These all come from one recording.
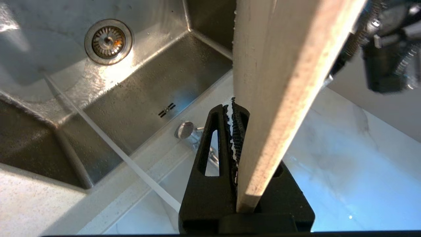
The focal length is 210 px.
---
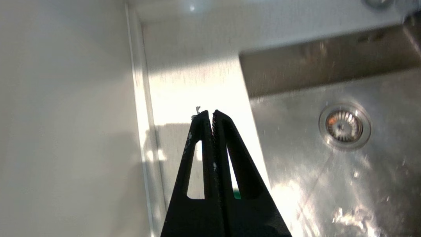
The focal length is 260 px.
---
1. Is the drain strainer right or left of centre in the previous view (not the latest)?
left
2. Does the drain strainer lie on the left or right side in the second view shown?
right
